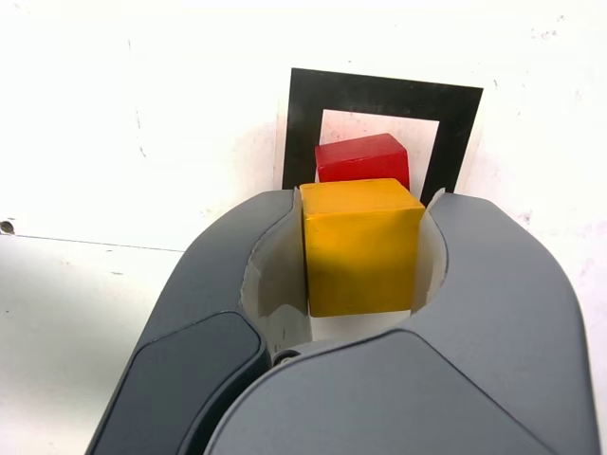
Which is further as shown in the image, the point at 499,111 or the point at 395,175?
the point at 499,111

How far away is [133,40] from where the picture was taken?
17.7cm

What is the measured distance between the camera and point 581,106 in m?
0.188

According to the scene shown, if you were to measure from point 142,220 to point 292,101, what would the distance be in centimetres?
11.1

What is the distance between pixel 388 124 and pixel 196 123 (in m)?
0.100

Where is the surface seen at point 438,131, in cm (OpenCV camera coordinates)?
(7.3, -5.1, 19.5)

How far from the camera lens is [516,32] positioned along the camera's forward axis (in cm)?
17.4

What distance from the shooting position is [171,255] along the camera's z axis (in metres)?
0.229

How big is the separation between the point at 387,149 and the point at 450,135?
5.0cm

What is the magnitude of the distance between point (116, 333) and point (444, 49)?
0.266 m

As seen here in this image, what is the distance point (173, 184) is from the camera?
0.208 meters

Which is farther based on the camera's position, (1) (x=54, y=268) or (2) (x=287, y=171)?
(1) (x=54, y=268)

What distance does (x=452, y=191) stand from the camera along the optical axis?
0.209 m

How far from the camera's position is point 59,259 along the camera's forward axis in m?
0.230

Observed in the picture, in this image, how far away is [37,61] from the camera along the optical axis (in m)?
0.181

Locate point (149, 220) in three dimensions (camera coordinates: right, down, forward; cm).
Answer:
(-8.9, -0.5, 21.8)

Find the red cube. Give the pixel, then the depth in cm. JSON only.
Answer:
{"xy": [362, 158], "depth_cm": 16.2}

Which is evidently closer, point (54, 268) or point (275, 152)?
point (275, 152)
